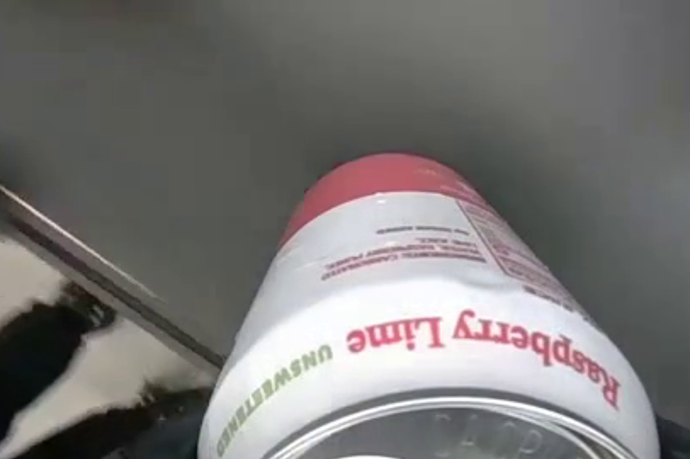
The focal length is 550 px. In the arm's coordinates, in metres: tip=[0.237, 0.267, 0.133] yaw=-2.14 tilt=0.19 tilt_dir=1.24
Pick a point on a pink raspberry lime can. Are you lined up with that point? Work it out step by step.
Pink raspberry lime can: at (435, 422)
Spot straight below the gripper: (412, 401)
Gap right in the image: about 0.006 m
Gap up in the image: about 0.023 m (as if seen from straight overhead; perspective puts the point's pixel below the landing spot)
Image right, in the arm's axes = (cos(yaw), sin(yaw)) = (cos(-2.14), sin(-2.14)) = (-0.539, -0.842)
Image up, in the arm's axes = (-sin(yaw), cos(yaw)) = (0.842, -0.539)
Move = gap right * image right + gap up * image up = 0.006 * (-0.539, -0.842) + 0.023 * (0.842, -0.539) = (0.016, -0.017) m
Target = tip + move = (0.237, 0.267) + (0.016, -0.017) = (0.253, 0.250) m
Distance to move = sqrt(0.016^2 + (-0.017)^2) = 0.023 m
Lined up (within 0.02 m)? 0.023 >= 0.02, so no
